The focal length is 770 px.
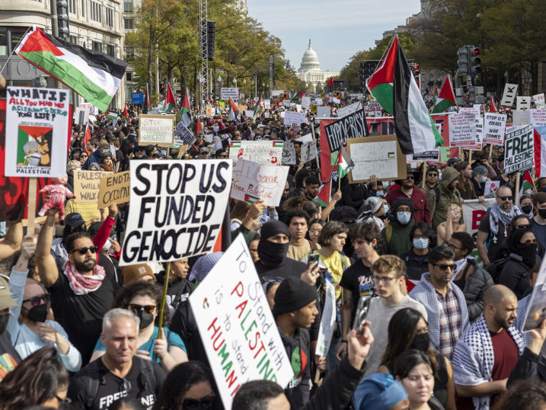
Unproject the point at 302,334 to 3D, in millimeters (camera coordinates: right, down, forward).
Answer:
(187, 818, 4842)

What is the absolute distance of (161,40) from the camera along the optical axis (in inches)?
2156

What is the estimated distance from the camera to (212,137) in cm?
2149

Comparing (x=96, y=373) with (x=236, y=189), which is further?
(x=236, y=189)

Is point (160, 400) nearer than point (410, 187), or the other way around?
point (160, 400)

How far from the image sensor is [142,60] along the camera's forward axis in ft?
197

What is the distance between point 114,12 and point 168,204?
252 ft

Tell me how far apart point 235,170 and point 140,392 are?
3.77 m

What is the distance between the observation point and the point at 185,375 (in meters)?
3.88

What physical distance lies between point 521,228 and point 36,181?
472 centimetres

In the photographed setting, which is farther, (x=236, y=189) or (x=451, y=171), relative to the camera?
(x=451, y=171)

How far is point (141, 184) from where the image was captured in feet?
14.9

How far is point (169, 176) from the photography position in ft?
15.4

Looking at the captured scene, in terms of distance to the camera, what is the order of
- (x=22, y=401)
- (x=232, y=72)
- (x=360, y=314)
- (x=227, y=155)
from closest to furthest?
(x=22, y=401) → (x=360, y=314) → (x=227, y=155) → (x=232, y=72)

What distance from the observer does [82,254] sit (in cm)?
545

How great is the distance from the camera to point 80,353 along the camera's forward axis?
17.0 feet

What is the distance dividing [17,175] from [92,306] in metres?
1.03

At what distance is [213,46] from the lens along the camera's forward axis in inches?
2045

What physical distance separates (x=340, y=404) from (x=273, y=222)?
2661 mm

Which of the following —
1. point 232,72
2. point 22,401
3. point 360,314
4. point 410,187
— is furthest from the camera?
point 232,72

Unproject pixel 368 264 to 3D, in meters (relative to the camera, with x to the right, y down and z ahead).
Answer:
(0.79, 0.50, 6.37)

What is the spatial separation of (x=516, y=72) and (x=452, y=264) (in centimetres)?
6710

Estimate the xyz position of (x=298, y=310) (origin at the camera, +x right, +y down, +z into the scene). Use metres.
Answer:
(0.16, 0.64, 4.68)
